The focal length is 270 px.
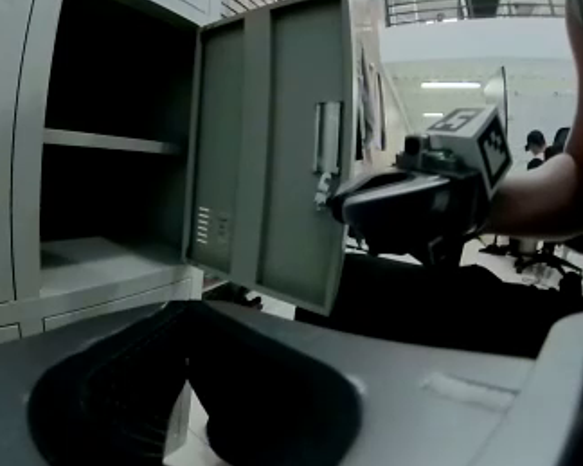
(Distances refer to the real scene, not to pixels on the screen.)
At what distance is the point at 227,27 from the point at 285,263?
1.218 feet

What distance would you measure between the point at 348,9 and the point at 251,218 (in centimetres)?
29.8

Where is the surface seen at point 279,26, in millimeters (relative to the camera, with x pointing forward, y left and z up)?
(315, -1, 283)

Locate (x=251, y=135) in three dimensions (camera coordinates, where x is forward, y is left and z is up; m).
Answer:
(0.358, 0.052, 0.134)

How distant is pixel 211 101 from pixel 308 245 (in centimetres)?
26.6

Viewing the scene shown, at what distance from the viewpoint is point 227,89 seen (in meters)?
0.367

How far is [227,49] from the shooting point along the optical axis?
0.353 meters

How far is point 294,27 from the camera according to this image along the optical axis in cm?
30.9

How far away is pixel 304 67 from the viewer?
12.41 inches

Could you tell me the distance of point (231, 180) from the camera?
38.8 cm

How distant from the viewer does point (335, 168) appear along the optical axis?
1.047 feet

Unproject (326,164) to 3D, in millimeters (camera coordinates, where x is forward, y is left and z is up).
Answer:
(323, -43, 79)

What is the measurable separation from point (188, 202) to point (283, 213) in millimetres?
175

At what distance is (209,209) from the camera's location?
41.5 centimetres

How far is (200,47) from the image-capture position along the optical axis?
14.38 inches

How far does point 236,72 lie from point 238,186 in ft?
0.567

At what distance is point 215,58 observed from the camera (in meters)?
0.366

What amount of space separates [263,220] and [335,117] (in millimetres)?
161
